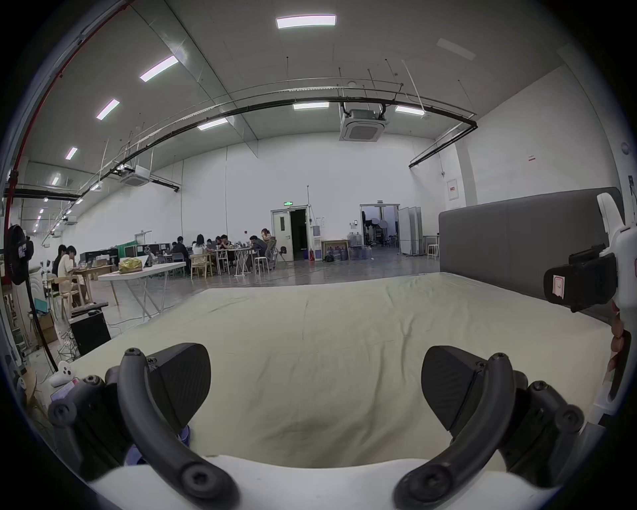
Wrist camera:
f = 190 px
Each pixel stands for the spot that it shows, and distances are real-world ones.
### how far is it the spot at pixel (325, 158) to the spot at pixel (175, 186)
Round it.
7.0 metres

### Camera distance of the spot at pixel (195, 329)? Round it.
0.7 metres

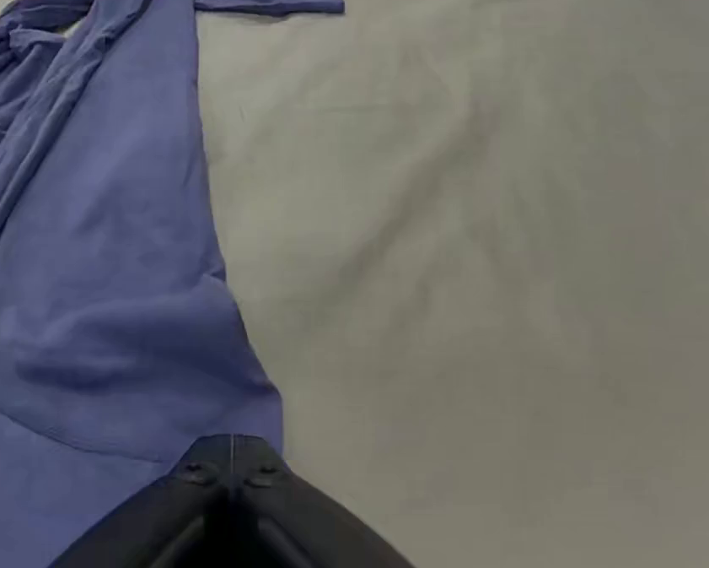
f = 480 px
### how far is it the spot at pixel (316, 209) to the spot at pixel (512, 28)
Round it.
0.3 metres

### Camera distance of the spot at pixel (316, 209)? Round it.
0.2 metres

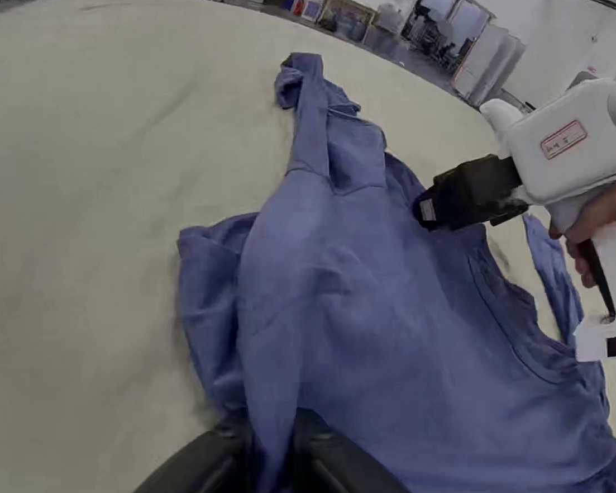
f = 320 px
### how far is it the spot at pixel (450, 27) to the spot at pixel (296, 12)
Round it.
3.6 metres

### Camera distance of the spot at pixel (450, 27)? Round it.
5.9 metres

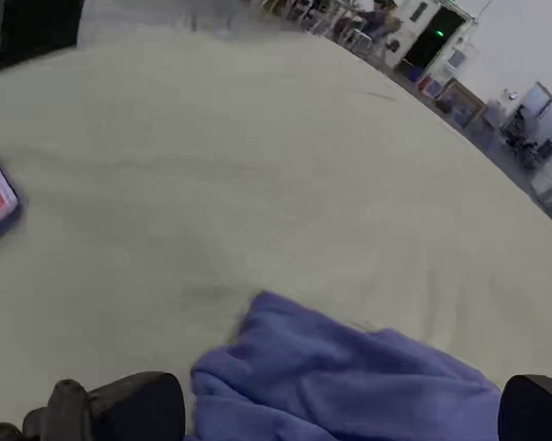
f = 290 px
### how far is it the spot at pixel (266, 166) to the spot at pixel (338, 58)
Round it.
0.8 metres

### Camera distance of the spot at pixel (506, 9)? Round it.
4.0 metres

